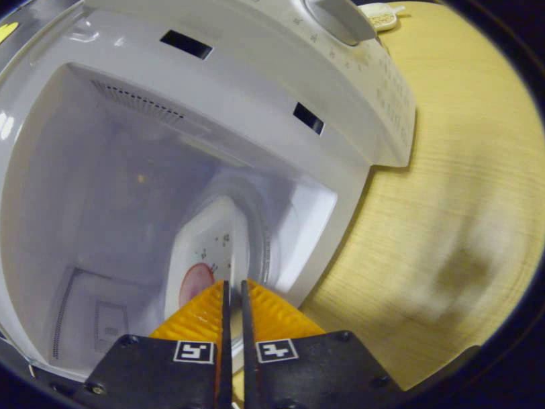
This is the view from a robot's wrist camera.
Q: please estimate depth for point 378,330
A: 11.3 centimetres
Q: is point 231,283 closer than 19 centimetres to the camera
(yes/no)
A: yes
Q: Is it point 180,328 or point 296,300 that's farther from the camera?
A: point 296,300
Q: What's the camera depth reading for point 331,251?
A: 15.9 centimetres
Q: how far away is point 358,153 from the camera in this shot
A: 14.7 centimetres
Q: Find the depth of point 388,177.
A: 15.7 centimetres
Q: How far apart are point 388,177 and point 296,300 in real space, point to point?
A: 13.2 centimetres
